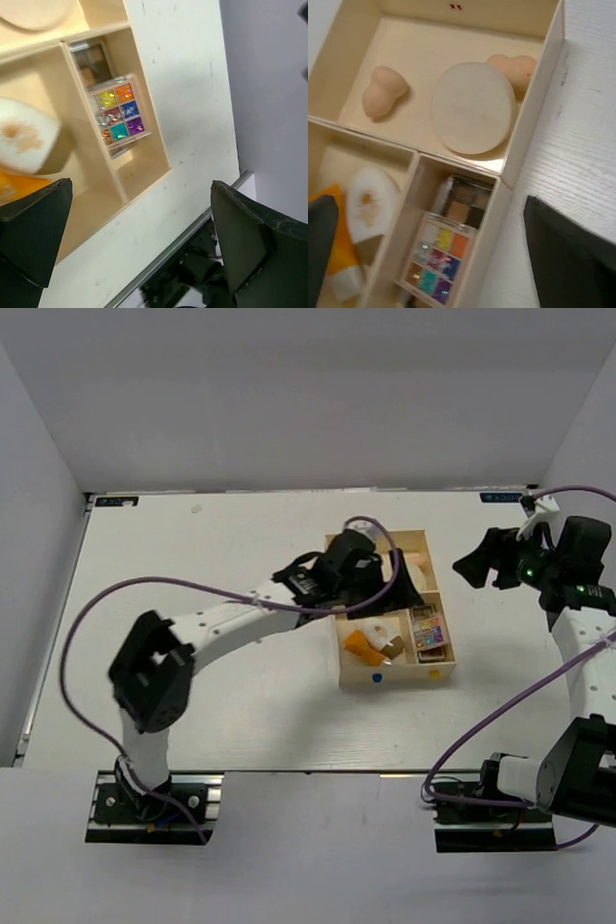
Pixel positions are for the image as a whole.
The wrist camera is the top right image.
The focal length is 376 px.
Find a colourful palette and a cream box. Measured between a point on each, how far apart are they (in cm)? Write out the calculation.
Colourful palette: pixel (438, 261), depth ≈ 31.5 cm
Cream box: pixel (553, 53), depth ≈ 34.4 cm
Difference in the image plane ≈ 21.1 cm
Depth difference = 34.4 - 31.5 = 2.9 cm
Total distance = sqrt(difference in the image plane^2 + depth difference^2) = sqrt(21.1^2 + 2.9^2) = 21.3 cm
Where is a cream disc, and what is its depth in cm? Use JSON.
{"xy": [472, 106], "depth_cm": 35.3}
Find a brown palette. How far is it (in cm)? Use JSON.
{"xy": [467, 199], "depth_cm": 34.6}
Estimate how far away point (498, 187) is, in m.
0.294
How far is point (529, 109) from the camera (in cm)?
31.9
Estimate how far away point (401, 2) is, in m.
0.412
